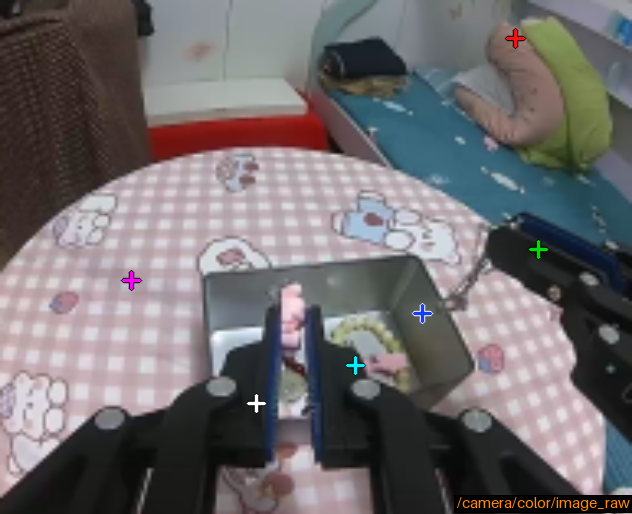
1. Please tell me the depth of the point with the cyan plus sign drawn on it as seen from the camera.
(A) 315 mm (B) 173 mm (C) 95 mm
(C) 95 mm
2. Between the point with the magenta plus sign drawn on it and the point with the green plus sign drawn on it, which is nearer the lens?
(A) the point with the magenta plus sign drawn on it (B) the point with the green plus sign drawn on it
(B) the point with the green plus sign drawn on it
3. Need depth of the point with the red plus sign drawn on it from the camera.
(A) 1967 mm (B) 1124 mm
(B) 1124 mm
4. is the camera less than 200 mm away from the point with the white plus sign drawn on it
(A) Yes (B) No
(A) Yes
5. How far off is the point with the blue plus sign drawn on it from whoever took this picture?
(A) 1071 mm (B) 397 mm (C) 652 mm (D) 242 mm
(D) 242 mm
